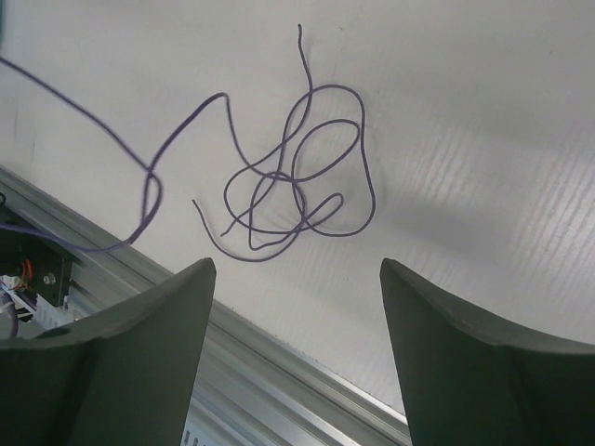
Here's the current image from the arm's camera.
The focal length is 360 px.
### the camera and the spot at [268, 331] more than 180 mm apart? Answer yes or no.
Yes.

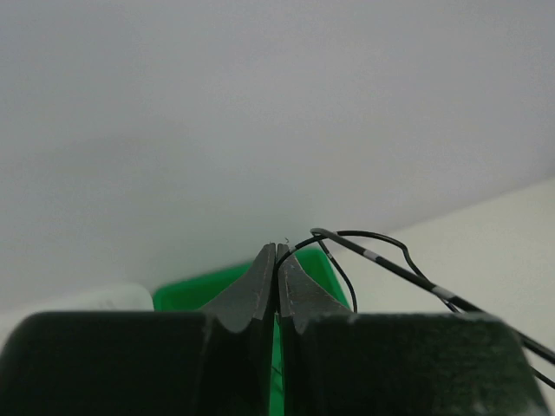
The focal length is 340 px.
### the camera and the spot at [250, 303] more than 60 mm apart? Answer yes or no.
Yes.

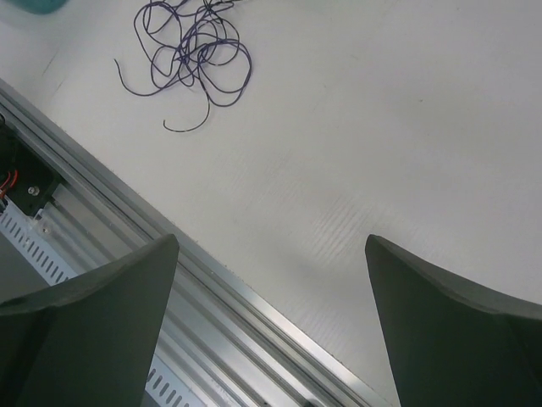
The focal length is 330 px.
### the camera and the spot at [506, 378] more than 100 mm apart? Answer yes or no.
No.

